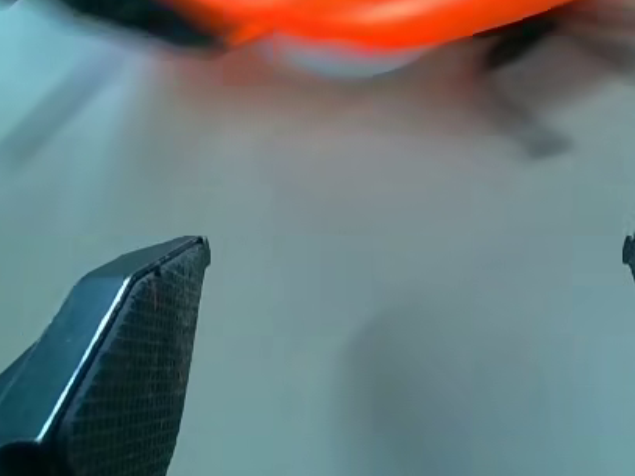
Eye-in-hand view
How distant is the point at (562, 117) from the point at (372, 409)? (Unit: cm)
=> 8.1 cm
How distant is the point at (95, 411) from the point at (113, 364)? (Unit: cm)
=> 0.5 cm
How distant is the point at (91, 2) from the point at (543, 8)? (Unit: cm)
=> 10.6 cm
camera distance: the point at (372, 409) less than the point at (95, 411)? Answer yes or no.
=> No
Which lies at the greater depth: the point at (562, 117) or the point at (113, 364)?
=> The point at (562, 117)
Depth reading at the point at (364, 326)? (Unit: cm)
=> 13.4 cm
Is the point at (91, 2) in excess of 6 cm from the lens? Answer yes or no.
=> Yes
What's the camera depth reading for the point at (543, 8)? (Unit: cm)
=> 13.1 cm
